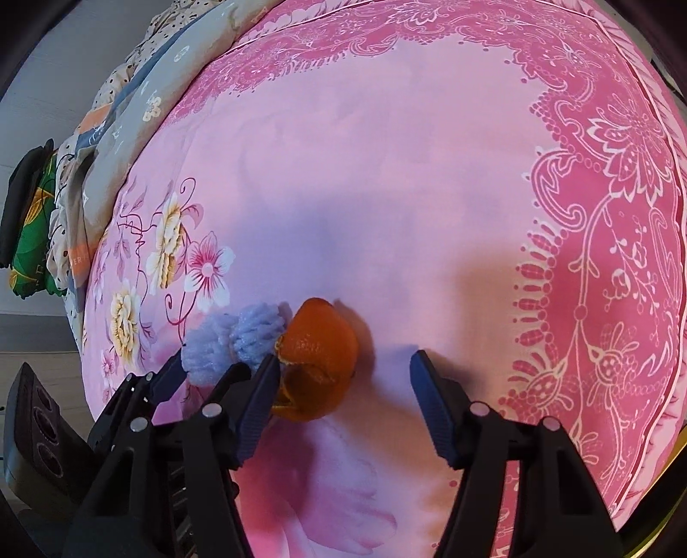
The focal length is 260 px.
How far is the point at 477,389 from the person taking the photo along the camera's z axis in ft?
0.340

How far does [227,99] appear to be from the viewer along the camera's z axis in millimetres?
209

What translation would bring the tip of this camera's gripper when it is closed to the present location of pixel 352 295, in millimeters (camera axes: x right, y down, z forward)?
(4, -35, 7)

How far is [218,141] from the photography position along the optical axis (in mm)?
201

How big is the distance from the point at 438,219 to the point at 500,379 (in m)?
0.080

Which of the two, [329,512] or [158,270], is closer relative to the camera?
[329,512]

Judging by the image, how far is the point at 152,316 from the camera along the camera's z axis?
0.225 metres

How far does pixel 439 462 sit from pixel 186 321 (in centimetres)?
21.0

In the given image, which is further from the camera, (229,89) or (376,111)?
(229,89)

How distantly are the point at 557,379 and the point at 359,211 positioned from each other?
0.430 feet

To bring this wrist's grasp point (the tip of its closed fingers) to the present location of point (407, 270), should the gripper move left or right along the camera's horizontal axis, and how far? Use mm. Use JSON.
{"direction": "right", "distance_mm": 29}

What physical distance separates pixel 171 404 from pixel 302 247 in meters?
0.197

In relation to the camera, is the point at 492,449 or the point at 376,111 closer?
the point at 492,449

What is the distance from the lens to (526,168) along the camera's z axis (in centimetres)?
9.6

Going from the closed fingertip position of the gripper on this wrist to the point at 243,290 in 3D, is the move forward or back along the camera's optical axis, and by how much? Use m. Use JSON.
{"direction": "forward", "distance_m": 0.043}

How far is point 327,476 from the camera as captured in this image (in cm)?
12.8

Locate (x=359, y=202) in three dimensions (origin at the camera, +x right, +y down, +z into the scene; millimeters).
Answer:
(9, -49, 137)

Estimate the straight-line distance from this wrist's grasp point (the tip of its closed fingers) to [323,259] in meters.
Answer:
0.058

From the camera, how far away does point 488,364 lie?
0.336 feet

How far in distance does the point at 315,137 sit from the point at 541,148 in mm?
139

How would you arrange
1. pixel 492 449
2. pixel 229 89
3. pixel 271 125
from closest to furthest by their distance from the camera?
pixel 492 449, pixel 271 125, pixel 229 89

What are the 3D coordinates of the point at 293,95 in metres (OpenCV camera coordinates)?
(-0.041, -0.162, 0.169)

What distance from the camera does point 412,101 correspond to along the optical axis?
0.125m

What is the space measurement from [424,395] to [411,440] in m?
0.036

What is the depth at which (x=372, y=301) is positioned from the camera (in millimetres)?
131

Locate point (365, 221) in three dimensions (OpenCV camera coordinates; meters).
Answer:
(0.012, -0.037, 0.135)

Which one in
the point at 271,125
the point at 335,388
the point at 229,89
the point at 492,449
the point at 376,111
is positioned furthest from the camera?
the point at 229,89
